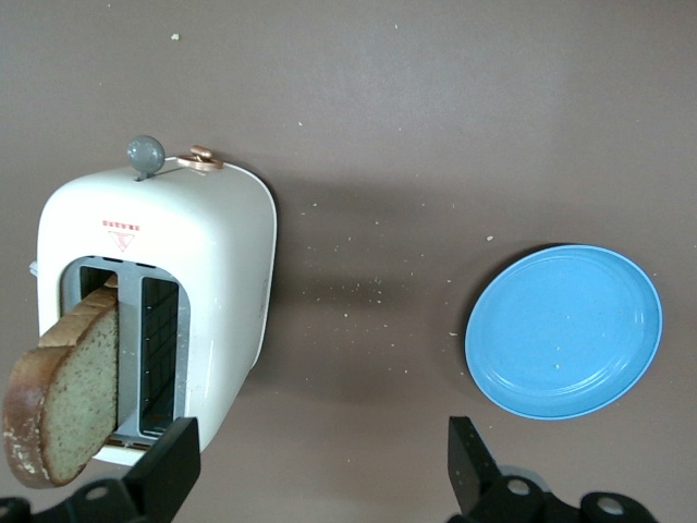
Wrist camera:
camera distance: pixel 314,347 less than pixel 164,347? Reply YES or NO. NO
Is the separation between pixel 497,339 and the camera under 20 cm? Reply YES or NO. NO
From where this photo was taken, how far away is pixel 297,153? ~40 cm
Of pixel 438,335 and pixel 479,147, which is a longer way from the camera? pixel 438,335
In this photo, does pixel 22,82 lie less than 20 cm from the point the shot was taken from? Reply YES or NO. NO
